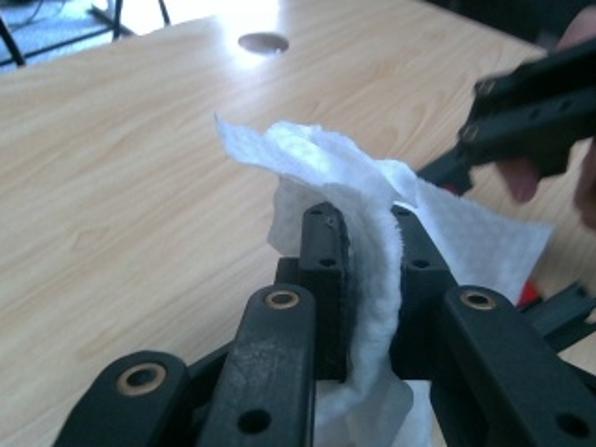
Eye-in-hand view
what is distance of the spot at (386,365) to the camera
(in centimeters)
7.9
the spot at (390,25) or the spot at (334,82) nearer to camera
spot at (334,82)
Depth difference? the spot at (99,304) vs. the spot at (371,405). (in centimeters)
11.6
Give the depth of the spot at (138,200) relative to the camera. (in centimeters)
24.6
How far off is the spot at (371,405) from the spot at (386,365) in centimeters?
1.0
Is distance camera to the spot at (248,58) smaller than 20 centimeters?
No.
Tell me the distance between the spot at (334,82) and the spot at (390,25). (in centimeters)
15.8
